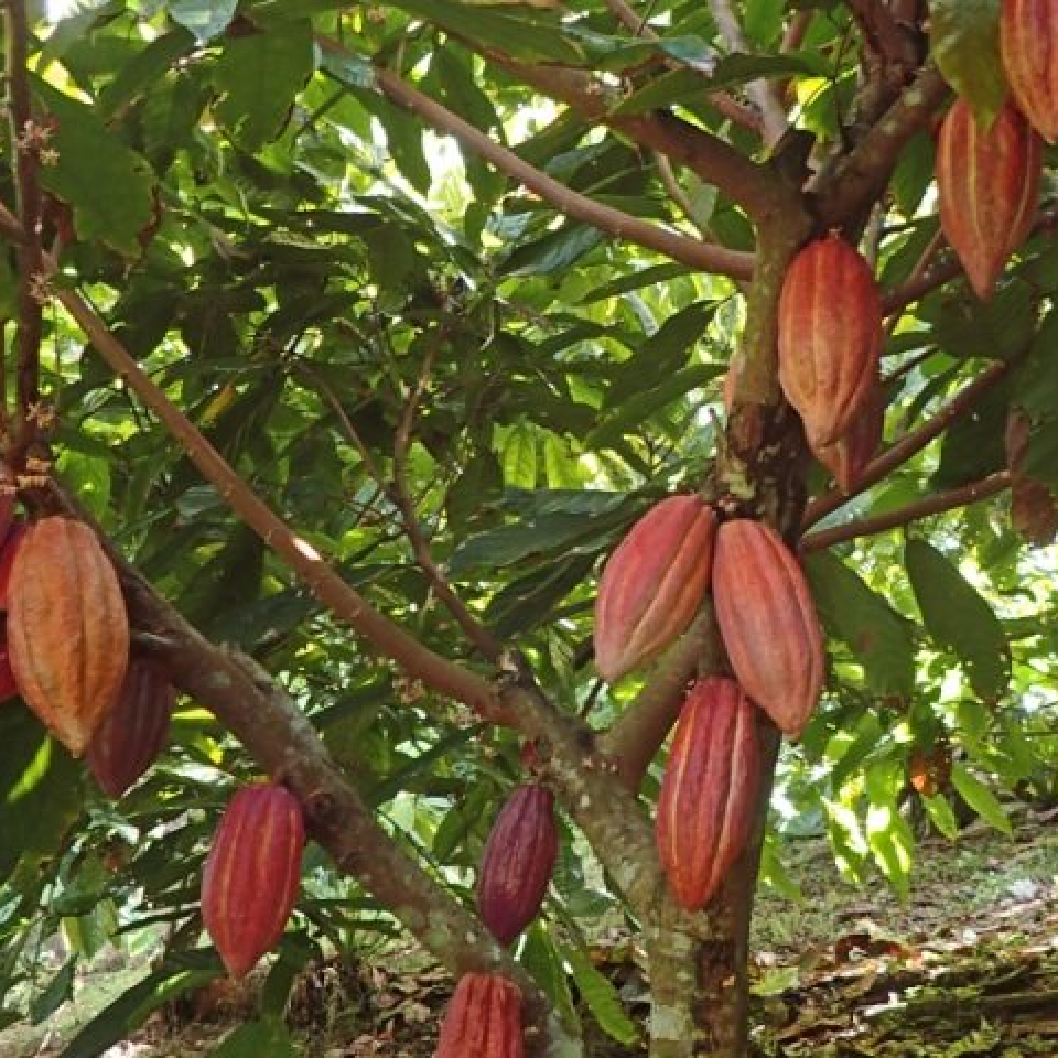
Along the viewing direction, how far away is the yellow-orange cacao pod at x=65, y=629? 158.2 centimetres
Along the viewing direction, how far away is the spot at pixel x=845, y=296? 166.4 centimetres
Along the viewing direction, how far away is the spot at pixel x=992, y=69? 145.1 centimetres
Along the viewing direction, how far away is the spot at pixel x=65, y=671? 158.0 centimetres
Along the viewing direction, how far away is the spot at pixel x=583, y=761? 188.8 centimetres
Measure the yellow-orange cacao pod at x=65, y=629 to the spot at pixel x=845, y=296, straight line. 60.5 centimetres
